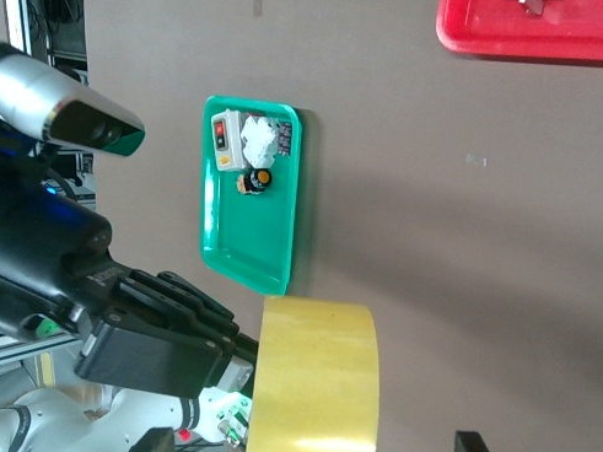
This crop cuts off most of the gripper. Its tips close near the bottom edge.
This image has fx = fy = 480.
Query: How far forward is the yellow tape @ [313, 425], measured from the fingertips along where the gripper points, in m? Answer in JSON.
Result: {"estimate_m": 0.049}
